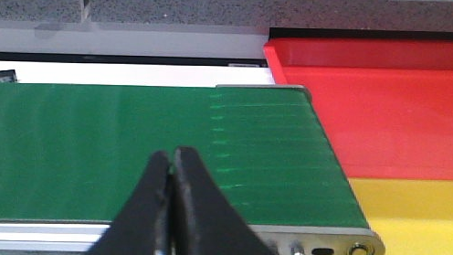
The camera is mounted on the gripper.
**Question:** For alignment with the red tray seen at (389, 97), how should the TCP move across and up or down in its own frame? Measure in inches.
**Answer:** To center the red tray seen at (389, 97) on the tool axis, the gripper moves 9 inches right and 5 inches down.

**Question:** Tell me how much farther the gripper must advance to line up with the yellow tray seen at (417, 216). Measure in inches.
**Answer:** Along the gripper's pointing direction, the yellow tray seen at (417, 216) lies ahead of the fingertips by 7 inches.

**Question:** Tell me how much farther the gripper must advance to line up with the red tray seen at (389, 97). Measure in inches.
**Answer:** Along the gripper's pointing direction, the red tray seen at (389, 97) lies ahead of the fingertips by 14 inches.

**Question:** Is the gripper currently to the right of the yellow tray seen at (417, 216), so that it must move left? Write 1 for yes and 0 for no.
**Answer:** 0

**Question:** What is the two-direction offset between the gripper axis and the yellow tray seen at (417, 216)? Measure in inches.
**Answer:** In gripper coordinates, pointing the fingers straight at the yellow tray seen at (417, 216) calls for a shift of 7 inches right and 6 inches down.

